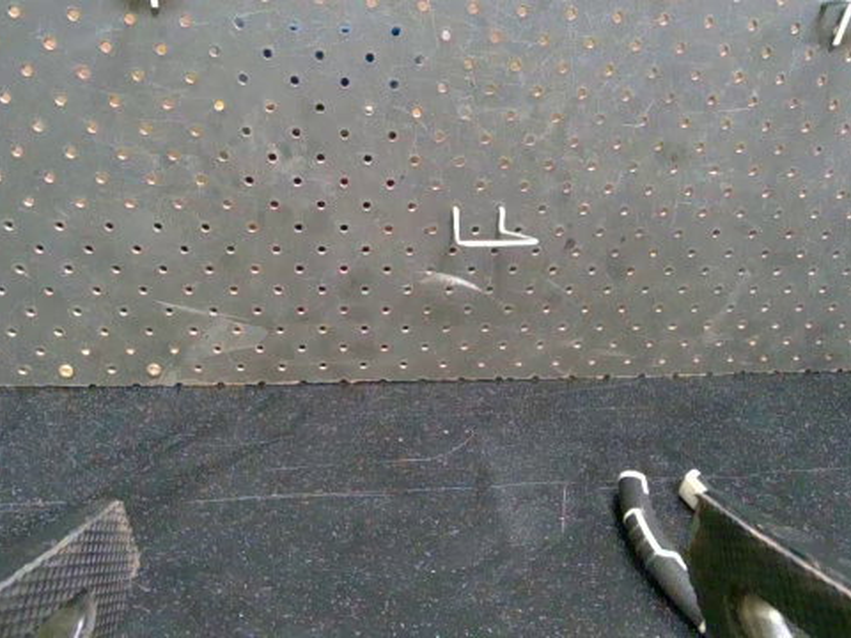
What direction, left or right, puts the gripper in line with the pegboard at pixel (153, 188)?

Should be left.

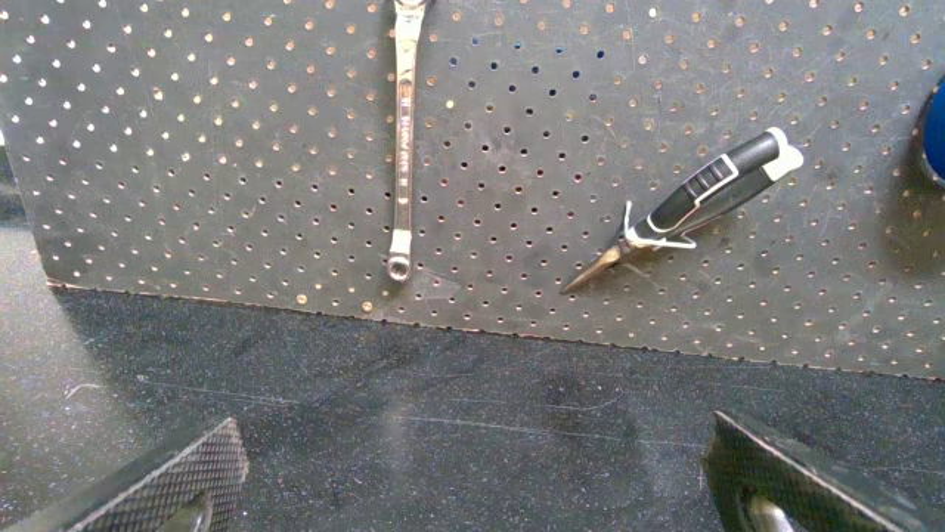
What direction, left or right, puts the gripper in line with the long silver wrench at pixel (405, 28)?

Should be left.

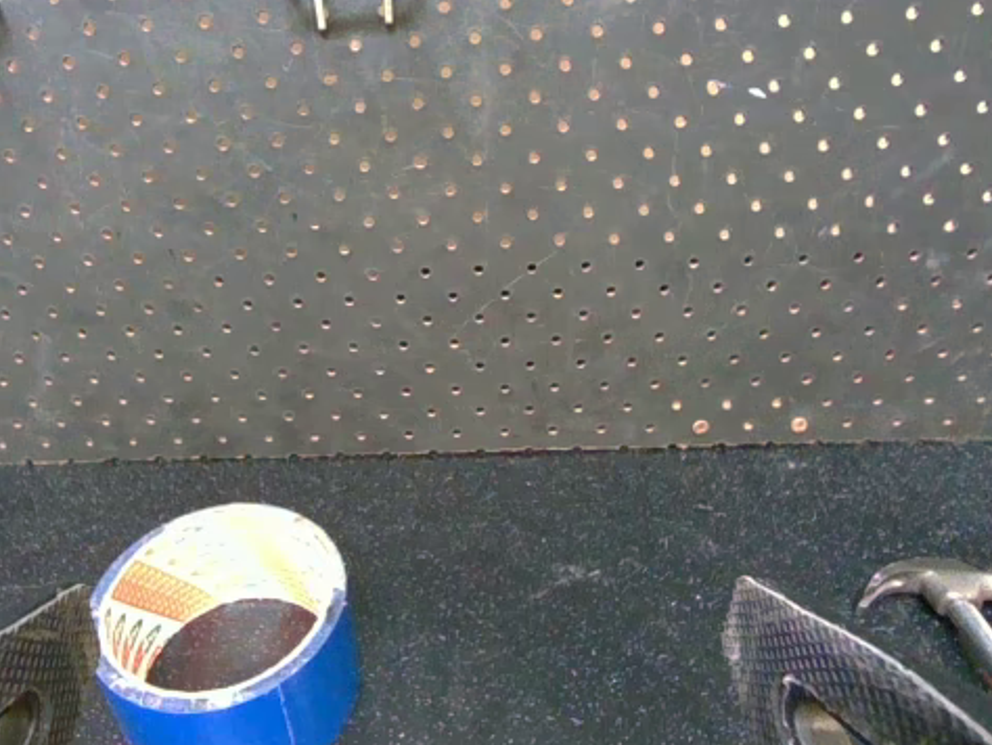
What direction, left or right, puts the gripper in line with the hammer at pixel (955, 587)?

Should be right.

